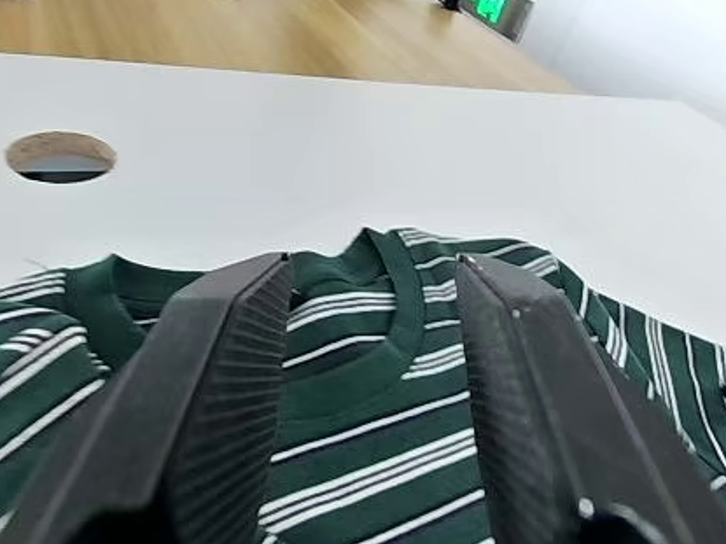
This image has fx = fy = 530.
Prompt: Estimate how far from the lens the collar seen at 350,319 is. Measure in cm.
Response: approximately 23.3 centimetres

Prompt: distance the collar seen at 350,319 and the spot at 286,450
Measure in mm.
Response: approximately 66 millimetres

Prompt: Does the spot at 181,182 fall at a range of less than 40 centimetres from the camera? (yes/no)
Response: yes

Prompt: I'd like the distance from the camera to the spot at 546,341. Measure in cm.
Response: approximately 6.4 centimetres

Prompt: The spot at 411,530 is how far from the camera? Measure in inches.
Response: approximately 6.8 inches

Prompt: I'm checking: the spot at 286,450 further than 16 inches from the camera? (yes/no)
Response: no

